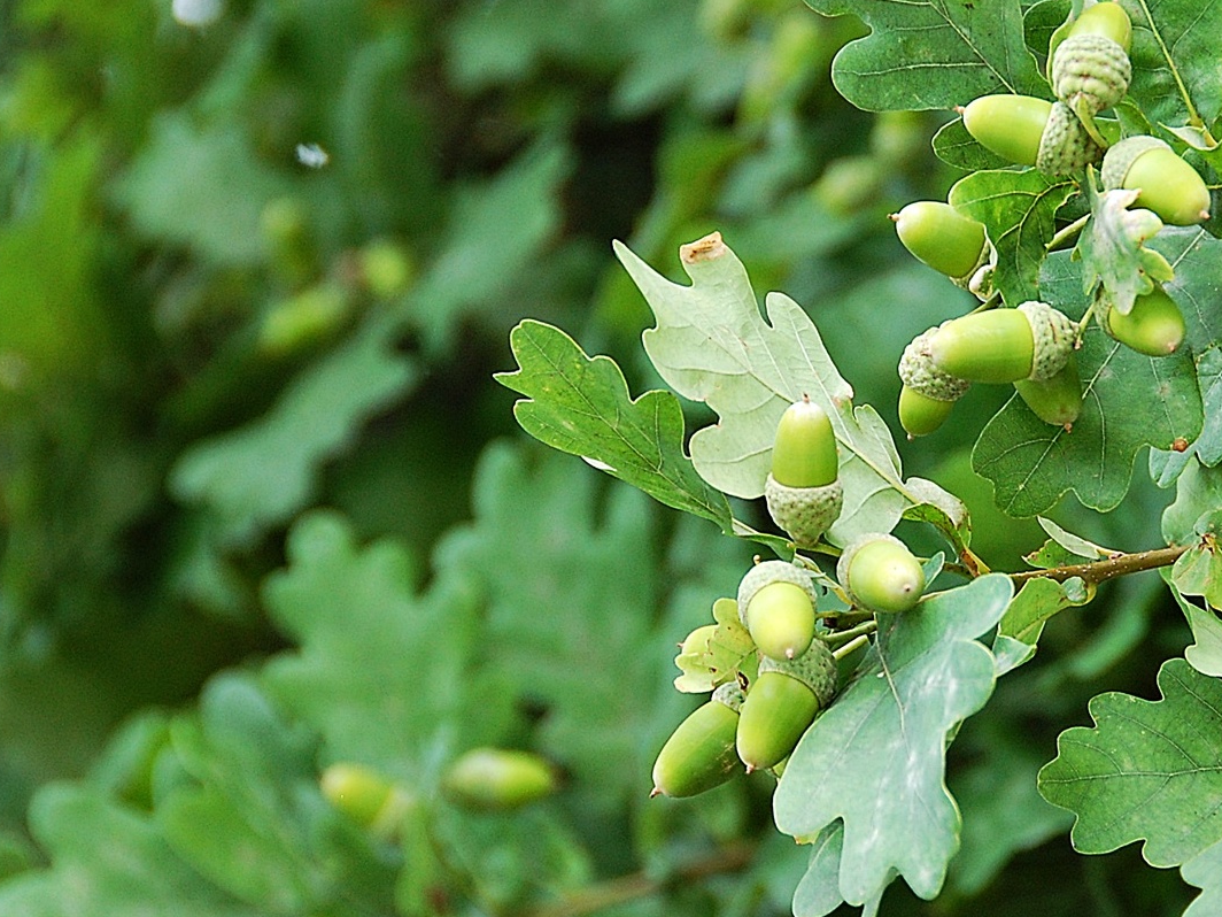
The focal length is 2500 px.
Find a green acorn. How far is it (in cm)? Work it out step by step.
Pixel: (805, 474)
Edge pixels: (803, 542), (805, 398)
Span in the image = sqrt((805 - 803)^2 + (542 - 398)^2) = 144 px
Actual span: about 2.6 cm
Depth = focal length * actual span / span in the image = 2500 * 2.6 / 144 = 45.1 cm
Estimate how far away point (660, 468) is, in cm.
46.8
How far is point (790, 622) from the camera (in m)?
0.43
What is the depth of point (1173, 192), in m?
0.42
